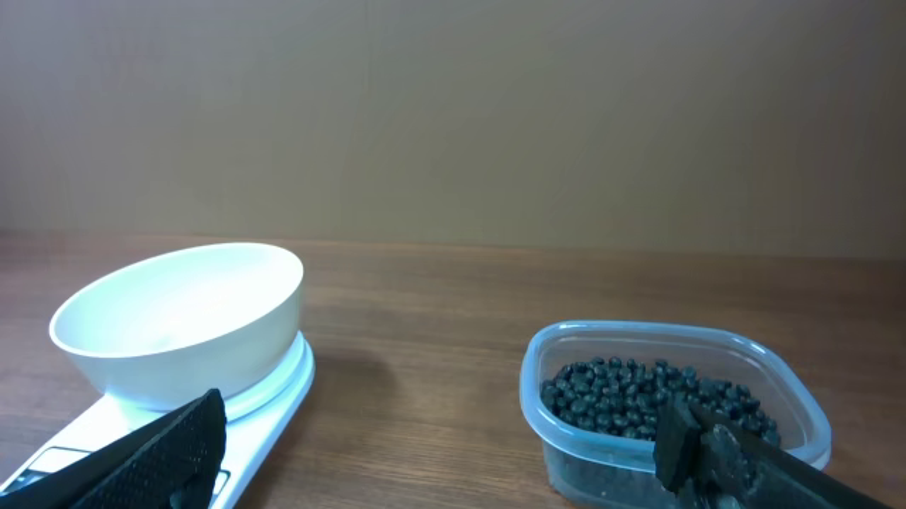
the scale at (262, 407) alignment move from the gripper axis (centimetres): 13.7 left, 16.9 down
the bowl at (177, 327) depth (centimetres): 39.2
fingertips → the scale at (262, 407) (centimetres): 28.5
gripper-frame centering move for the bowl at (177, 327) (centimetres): 23.5 left, 14.9 down
